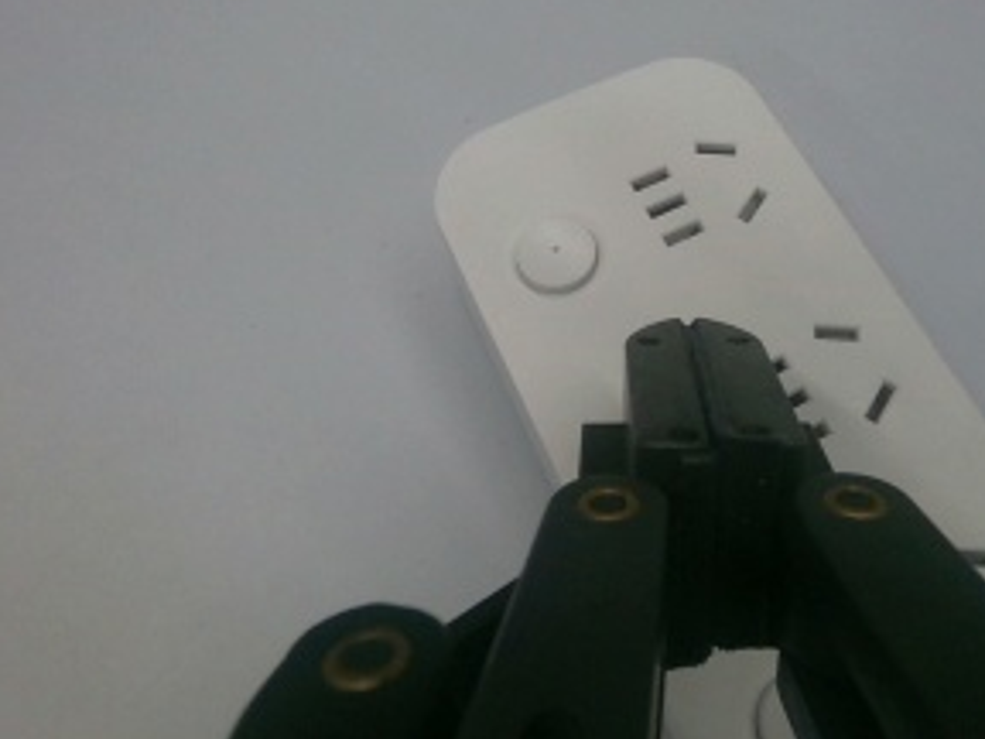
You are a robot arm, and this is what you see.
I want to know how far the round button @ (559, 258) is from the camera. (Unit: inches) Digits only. 5.1
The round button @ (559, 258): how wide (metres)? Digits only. 0.014
